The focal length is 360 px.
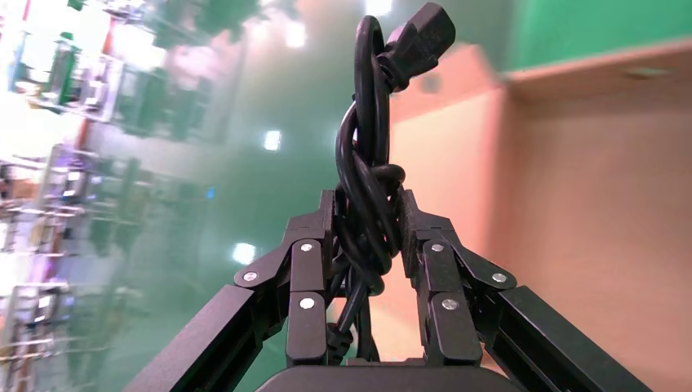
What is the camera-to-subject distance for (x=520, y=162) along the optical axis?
323 millimetres

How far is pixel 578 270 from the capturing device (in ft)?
0.918

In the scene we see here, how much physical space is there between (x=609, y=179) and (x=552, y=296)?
103 millimetres

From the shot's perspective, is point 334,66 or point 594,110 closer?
point 594,110

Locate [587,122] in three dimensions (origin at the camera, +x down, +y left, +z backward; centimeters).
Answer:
(-6.3, -19.7, -28.8)

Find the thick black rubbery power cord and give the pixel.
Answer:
(370,212)

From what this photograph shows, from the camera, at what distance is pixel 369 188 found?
0.144 metres

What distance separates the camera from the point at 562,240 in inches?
11.40

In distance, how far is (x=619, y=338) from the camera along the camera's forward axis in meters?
0.257

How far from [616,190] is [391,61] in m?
0.228

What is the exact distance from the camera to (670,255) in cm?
24.4

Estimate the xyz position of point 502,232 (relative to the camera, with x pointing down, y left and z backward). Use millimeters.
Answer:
(29, -141, -321)

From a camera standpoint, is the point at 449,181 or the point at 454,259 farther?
the point at 449,181

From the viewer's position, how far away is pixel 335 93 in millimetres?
521

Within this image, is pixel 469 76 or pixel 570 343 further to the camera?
pixel 469 76

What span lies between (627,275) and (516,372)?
22.3cm

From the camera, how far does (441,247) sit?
11.9cm

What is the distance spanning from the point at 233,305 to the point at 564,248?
0.930 ft
